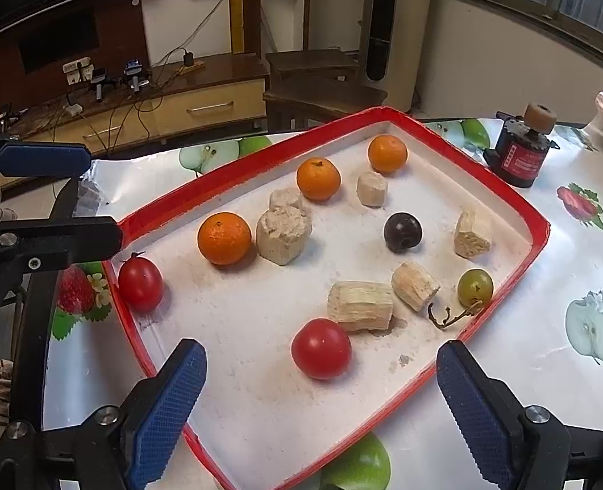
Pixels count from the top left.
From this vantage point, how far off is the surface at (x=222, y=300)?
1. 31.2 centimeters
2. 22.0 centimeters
2.
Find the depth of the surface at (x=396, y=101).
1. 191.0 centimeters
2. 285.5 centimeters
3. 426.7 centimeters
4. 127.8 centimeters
1.
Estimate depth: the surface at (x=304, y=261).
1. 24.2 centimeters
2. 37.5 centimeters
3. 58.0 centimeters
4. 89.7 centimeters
1.
